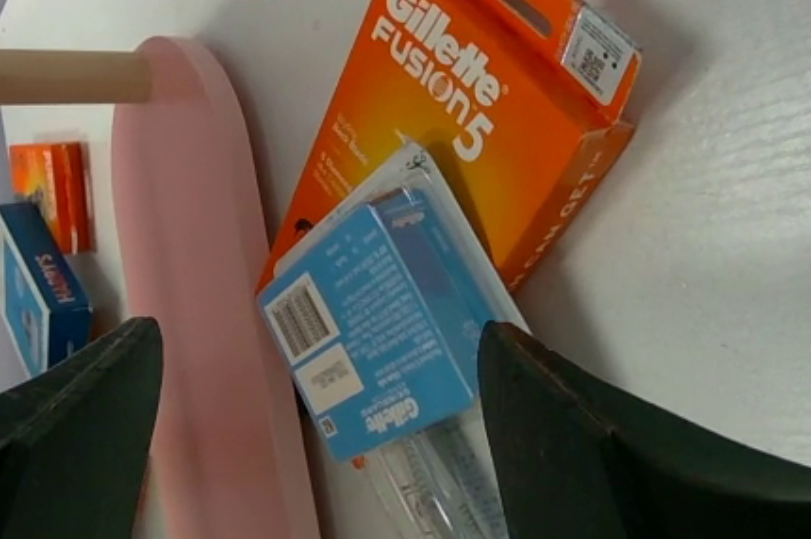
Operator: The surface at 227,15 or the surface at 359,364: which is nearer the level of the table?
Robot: the surface at 227,15
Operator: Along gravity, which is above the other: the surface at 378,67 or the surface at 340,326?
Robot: the surface at 340,326
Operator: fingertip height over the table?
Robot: 11 cm
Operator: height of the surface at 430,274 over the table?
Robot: 4 cm
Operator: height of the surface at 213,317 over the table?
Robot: 3 cm
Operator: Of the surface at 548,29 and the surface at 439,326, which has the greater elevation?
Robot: the surface at 439,326
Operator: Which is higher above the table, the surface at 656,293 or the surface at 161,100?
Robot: the surface at 161,100
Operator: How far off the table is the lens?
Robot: 19 cm
